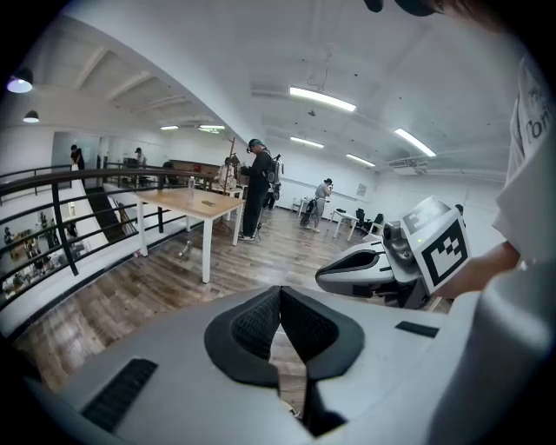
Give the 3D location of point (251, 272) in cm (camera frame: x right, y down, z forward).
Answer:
(-34.8, 63.2, 157.0)

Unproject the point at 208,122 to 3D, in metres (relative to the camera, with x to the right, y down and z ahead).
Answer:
(-2.971, -4.178, 4.320)

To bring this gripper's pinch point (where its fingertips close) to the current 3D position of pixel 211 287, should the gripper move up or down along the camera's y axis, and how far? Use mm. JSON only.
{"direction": "down", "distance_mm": 607}

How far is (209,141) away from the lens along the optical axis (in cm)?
503.3

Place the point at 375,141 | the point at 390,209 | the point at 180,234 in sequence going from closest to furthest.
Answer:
the point at 180,234
the point at 375,141
the point at 390,209

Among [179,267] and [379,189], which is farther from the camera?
[379,189]

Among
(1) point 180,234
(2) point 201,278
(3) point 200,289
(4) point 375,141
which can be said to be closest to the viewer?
(3) point 200,289

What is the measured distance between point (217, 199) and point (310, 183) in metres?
4.88

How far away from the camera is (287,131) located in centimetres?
462.7

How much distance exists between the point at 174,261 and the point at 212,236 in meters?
0.86

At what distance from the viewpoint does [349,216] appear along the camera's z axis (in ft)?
12.36

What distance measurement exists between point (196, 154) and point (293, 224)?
18.132 ft

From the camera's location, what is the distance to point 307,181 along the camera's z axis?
5.65m

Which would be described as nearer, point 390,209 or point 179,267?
point 179,267

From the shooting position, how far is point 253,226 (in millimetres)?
2275

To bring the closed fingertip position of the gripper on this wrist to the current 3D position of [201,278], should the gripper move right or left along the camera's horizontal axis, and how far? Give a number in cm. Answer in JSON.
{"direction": "left", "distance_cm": 83.9}

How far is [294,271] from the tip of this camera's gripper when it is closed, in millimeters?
1841

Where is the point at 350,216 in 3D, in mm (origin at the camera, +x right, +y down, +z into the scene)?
(2211, -163, 3802)

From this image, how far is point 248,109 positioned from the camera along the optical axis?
2.95 m

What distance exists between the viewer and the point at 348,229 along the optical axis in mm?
5318

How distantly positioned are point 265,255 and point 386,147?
5.14 m

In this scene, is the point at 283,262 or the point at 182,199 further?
the point at 283,262

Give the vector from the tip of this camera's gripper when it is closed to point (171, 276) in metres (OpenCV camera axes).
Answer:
(-1.122, 0.514, 0.971)

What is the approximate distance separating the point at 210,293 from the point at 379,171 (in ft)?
25.16

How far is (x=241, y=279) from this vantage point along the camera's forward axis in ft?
4.61

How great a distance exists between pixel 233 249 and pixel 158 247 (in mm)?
1076

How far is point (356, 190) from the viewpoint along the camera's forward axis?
18.625ft
